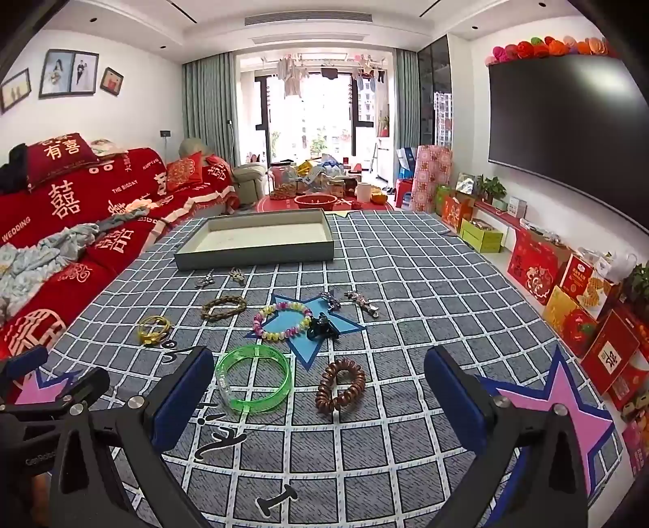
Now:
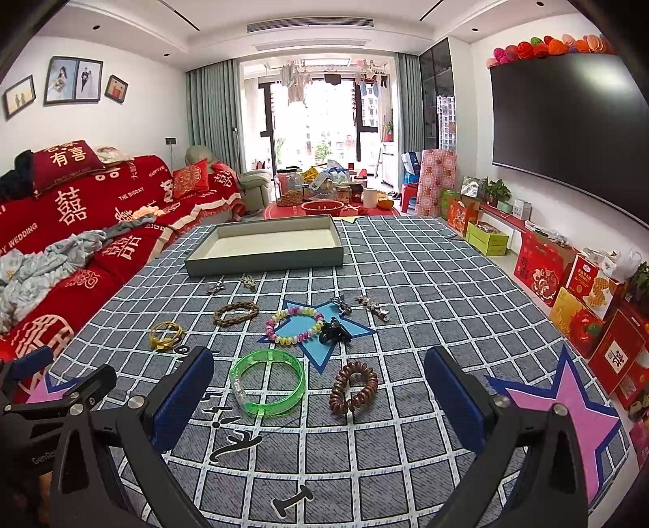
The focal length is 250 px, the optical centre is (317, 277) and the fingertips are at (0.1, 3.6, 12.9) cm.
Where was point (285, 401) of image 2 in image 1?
[271, 398]
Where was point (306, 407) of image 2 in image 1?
[292, 404]
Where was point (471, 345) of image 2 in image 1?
[463, 344]
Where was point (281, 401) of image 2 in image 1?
[266, 397]
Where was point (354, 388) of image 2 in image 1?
[341, 386]
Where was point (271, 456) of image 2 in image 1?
[255, 454]
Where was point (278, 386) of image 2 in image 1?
[264, 382]
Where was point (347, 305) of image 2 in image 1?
[336, 301]
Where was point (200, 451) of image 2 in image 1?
[186, 447]
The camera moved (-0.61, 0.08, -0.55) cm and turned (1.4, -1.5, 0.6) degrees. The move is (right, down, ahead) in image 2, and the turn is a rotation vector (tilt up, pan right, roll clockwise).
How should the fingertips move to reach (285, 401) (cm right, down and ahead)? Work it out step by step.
Same point in image 1: (271, 398)
Lens distortion: small
With the camera's turn undone = (271, 398) rotated by (-1.4, 1.5, -0.6) degrees = (279, 406)
Disparity in x = 279 - 285 = -6 px, too small to triangulate
Estimated depth ~ 19.9 cm
Right of the camera ~ -2.8 cm
Down from the camera ~ 10.8 cm
From the fingertips = (right, down, depth) - fingertips = (-2.8, 10.8, 19.9) - (0.1, 3.6, 12.9) = (-2.9, 7.2, 7.0) cm
Between the fingers? no
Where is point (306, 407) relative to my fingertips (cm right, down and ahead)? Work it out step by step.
Same point in image 1: (292, 404)
Lens distortion: too large to triangulate
Estimated depth ~ 20.3 cm
Right of the camera ~ -1.0 cm
Down from the camera ~ 11.6 cm
From the fingertips = (right, down, depth) - fingertips = (-1.0, 11.6, 20.3) - (0.1, 3.6, 12.9) = (-1.1, 8.0, 7.4) cm
Between the fingers? no
